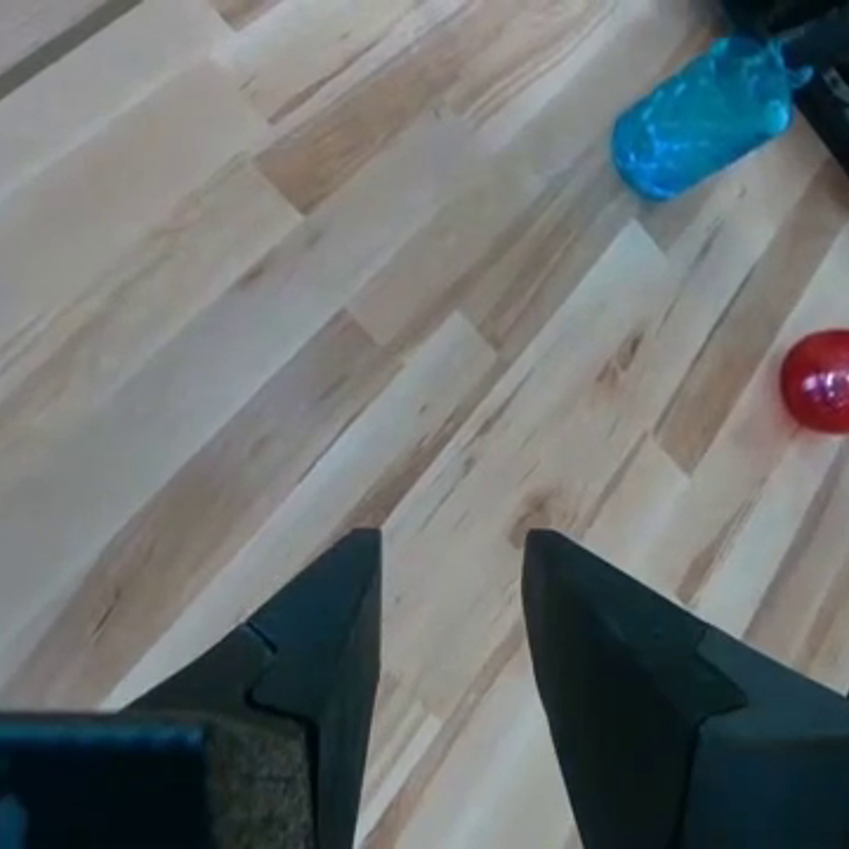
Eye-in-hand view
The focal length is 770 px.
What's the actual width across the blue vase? ~6.3 centimeters
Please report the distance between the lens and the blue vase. ~42.1 centimeters
